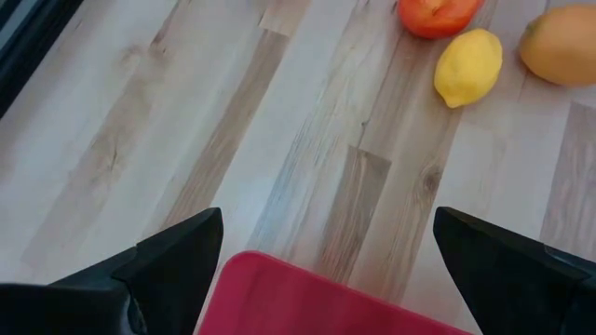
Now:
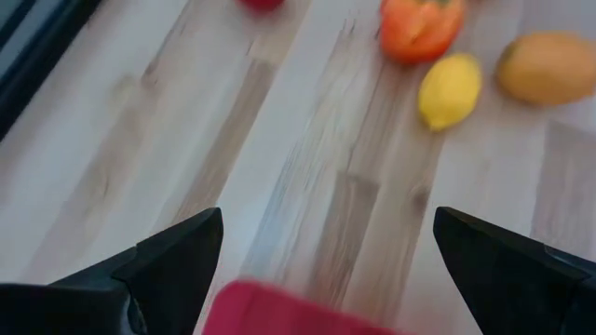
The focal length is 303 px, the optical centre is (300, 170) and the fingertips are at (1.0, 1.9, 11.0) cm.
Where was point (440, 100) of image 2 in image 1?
[458, 77]
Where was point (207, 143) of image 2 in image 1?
[216, 115]
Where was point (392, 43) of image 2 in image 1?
[411, 15]
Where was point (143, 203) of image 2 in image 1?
[151, 174]
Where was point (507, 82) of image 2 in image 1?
[530, 59]
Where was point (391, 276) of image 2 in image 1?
[400, 255]
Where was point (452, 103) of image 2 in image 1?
[470, 81]
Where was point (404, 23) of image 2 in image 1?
out of view
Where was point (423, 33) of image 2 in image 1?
[444, 5]
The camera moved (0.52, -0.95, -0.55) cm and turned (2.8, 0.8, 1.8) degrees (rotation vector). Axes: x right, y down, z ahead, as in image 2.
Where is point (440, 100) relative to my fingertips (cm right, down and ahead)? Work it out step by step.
Match in image 1: (458, 77)
Lens distortion: small, but the shift is too small to rely on once the turn is undone
Estimated depth ≈ 25.5 cm
Right of the camera ≈ 11.9 cm
Down from the camera ≈ -6.0 cm
From the fingertips = (right, down, depth) - fingertips = (11.9, -6.0, 25.5) - (1.0, 1.9, 11.0) = (10.9, -7.9, 14.5) cm
Between the fingers? no
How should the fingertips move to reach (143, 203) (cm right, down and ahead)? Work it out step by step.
Match in image 1: (151, 174)
Lens distortion: small
Corrected for the turn = (151, 174) rotated by (-2.8, -0.8, -1.8) degrees = (146, 194)
Shift in y = 194 - 203 = -9 px, too small to triangulate
Estimated depth ≈ 27.4 cm
Right of the camera = (x - centre x) × depth / focal length = (143 - 300) × 27.4 / 303 = -14.2 cm
Down from the camera = (y - centre y) × depth / focal length = (203 - 170) × 27.4 / 303 = 3.0 cm
From the fingertips = (right, down, depth) - fingertips = (-14.2, 3.0, 27.4) - (1.0, 1.9, 11.0) = (-15.2, 1.1, 16.4) cm
Between the fingers? no
